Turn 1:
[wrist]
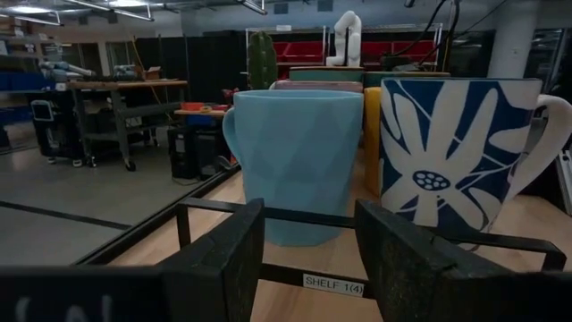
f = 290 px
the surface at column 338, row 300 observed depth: 330mm
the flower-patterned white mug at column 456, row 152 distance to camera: 145mm
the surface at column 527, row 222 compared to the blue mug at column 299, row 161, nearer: the blue mug at column 299, row 161
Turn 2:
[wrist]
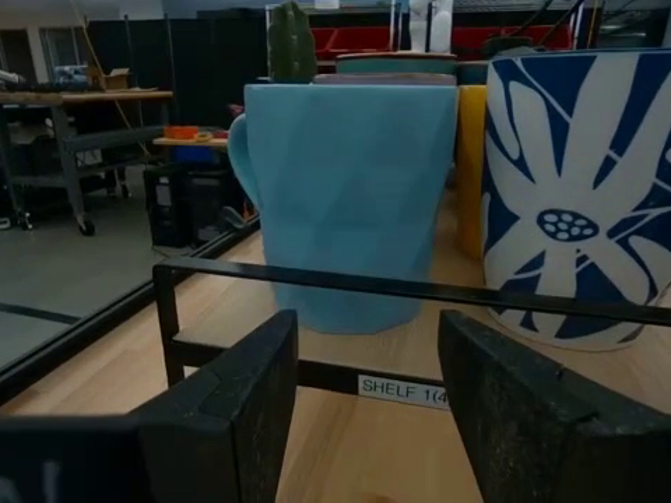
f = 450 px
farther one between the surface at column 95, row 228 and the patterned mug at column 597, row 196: the surface at column 95, row 228
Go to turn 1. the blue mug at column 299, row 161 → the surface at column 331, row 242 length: 62mm
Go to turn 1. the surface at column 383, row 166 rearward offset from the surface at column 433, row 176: 34mm
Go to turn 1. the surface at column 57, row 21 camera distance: 4585mm
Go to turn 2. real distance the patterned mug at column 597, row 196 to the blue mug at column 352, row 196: 78mm
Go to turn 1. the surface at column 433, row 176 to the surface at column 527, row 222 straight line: 523mm
